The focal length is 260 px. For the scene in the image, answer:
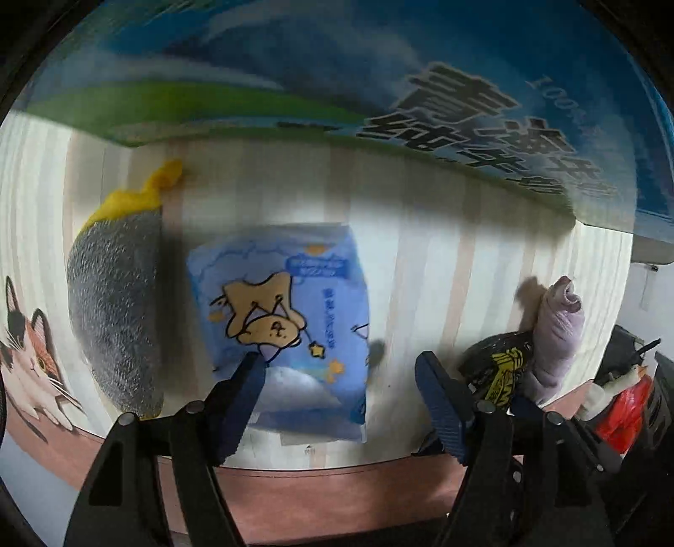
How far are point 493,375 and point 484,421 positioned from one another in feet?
0.306

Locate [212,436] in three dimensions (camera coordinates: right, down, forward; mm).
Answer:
(-38, 46, 62)

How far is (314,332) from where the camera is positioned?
0.100m

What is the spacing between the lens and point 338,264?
0.096 meters

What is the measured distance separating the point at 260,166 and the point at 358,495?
220 mm

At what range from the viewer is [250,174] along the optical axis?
0.314ft

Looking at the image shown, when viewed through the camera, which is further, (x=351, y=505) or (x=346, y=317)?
(x=351, y=505)

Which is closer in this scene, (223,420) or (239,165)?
(223,420)

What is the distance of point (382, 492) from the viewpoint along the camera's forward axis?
154mm

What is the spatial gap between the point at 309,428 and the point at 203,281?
81mm

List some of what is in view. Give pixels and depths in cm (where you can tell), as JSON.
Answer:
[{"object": "blue tissue pack", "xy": [291, 319], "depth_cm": 9.8}, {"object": "striped mat", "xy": [442, 261]}]

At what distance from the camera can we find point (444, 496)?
0.174m

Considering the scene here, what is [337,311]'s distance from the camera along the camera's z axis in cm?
9.9

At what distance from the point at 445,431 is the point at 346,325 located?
0.181 ft

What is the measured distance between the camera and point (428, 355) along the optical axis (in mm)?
104

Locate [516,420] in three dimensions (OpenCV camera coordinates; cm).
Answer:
(6.1, 4.7, 6.4)

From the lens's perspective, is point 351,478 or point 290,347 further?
point 351,478

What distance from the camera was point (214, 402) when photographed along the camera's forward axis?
7.2 cm
